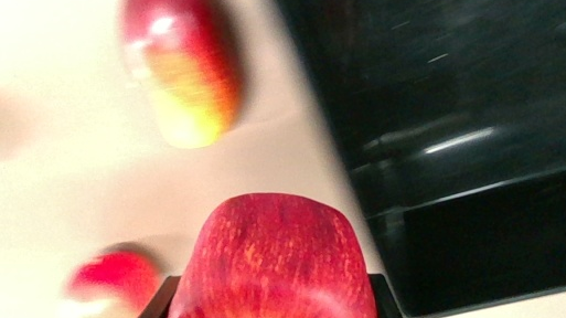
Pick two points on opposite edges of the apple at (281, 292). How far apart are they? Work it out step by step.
Real size ≈ 5.9 cm
Edge pixels: (175, 292), (372, 292)
Size in pixels = 372 − 175 = 197 px
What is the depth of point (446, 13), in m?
0.28
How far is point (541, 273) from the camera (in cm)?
25.9
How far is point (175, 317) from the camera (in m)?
0.12
